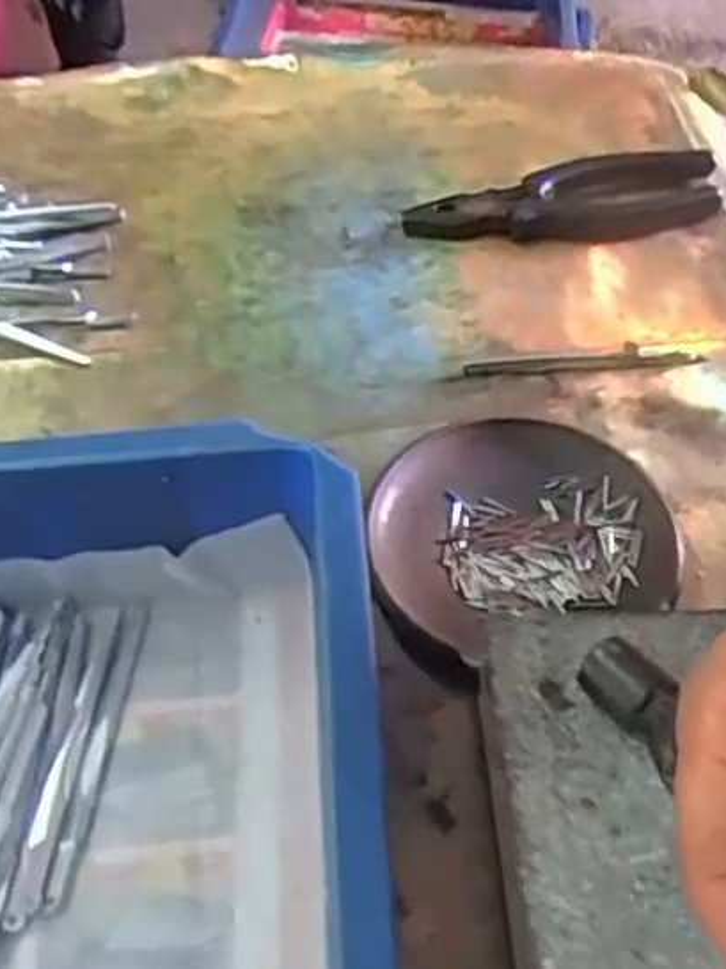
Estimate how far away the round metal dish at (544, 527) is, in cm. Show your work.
Edge pixels: (366, 545), (683, 547)
Actual size parallel to the image plane ≈ 11.8 cm
Size in the image = √((683 - 366)² + (547 - 545)²) = 317 px
Focal length ≈ 1000 px
Depth = focal length · actual size / size in the image = 1000 · 11.8 / 317 = 37.2 cm
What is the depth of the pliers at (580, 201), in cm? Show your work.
Edge pixels: (400, 223), (716, 187)
Actual size parallel to the image plane ≈ 15.9 cm
Size in the image = √((716 - 400)² + (223 - 187)²) = 318 px
Depth = focal length · actual size / size in the image = 1000 · 15.9 / 318 = 50.0 cm
